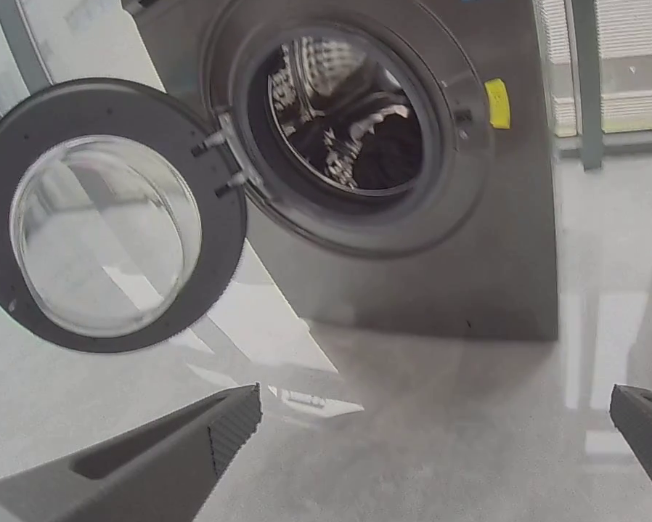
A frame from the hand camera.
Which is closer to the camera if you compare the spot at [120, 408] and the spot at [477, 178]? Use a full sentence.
In the comparison between the spot at [120, 408] and the spot at [477, 178], the closer to the camera is the spot at [477, 178].
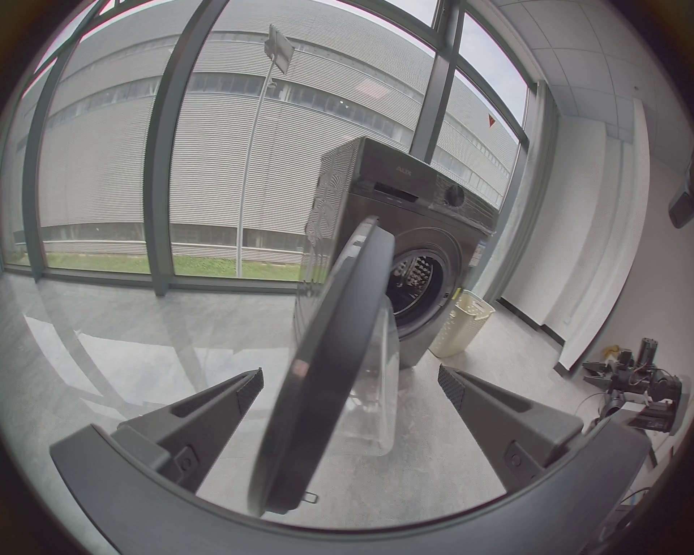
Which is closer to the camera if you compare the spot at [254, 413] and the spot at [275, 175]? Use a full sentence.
In the comparison between the spot at [254, 413] and the spot at [275, 175], the closer to the camera is the spot at [254, 413].
